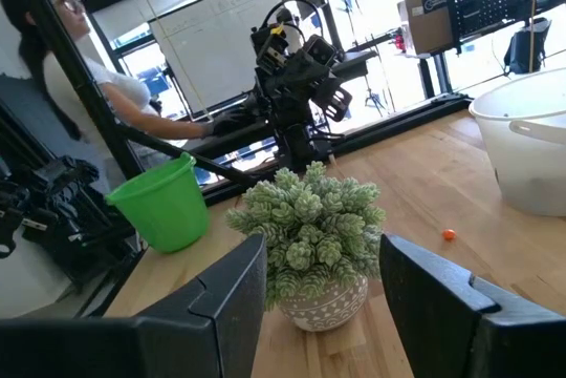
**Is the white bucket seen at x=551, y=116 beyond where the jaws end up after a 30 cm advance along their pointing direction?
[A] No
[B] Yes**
A

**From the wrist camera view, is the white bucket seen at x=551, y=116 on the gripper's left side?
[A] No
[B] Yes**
A

